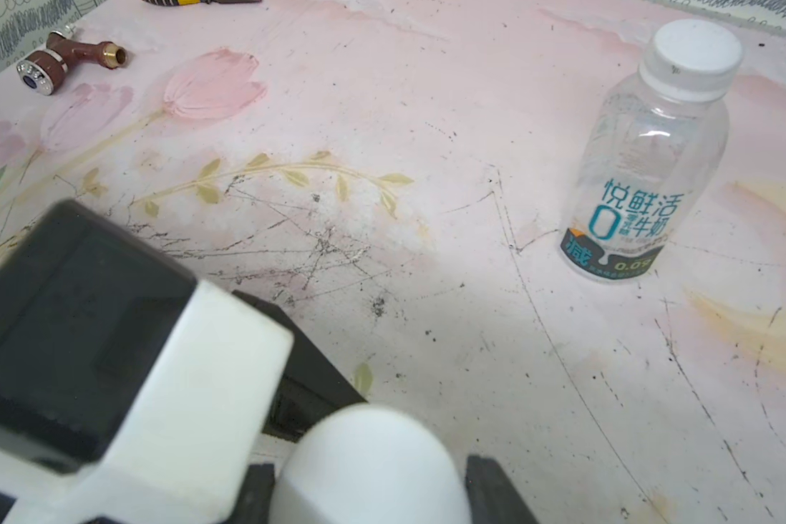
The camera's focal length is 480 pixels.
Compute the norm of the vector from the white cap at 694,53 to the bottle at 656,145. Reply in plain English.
Roughly 0.044 metres in a straight line.
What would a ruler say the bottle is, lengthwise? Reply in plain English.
Estimated 0.157 metres.
